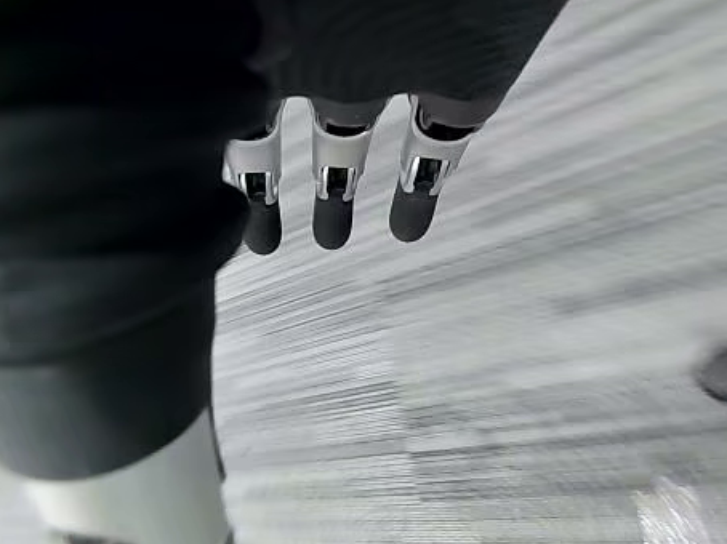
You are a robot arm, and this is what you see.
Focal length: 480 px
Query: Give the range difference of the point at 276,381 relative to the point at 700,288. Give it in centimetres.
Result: 25.7 cm
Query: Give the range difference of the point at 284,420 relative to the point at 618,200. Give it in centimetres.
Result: 20.0 cm
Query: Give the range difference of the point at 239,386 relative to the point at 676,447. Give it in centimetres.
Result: 29.7 cm
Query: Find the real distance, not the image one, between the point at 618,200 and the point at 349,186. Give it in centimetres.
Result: 49.8 cm
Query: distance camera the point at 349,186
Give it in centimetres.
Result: 17.3 cm
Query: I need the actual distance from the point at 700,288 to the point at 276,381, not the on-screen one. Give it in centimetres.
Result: 57.3 cm
